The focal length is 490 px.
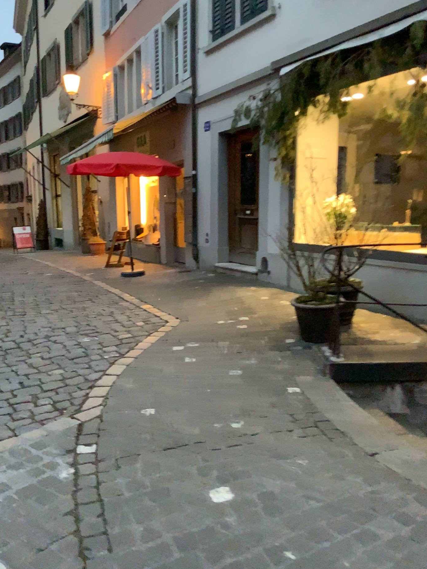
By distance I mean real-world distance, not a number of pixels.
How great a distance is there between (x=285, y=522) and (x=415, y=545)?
0.50m

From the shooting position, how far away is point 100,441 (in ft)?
9.12

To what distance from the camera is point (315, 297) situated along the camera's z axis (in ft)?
14.0

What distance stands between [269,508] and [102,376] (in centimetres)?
201

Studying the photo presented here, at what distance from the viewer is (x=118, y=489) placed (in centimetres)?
231

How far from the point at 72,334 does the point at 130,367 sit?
4.02ft

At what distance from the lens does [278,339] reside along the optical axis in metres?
4.71

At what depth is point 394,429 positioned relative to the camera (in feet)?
9.78

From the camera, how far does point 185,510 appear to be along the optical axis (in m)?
2.15

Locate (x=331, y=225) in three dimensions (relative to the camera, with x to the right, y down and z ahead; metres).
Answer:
(1.13, -0.56, 4.66)

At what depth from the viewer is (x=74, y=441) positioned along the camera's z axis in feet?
9.16

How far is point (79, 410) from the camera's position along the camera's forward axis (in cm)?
319

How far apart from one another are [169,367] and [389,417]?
67.5 inches

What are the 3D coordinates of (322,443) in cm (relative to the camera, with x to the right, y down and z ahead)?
(59, 87, 269)

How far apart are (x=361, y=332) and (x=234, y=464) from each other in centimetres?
251

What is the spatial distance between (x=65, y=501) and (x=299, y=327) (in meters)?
2.82

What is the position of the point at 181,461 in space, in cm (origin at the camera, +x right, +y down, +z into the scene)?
(-16, 91, 253)

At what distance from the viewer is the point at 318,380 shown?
367 centimetres
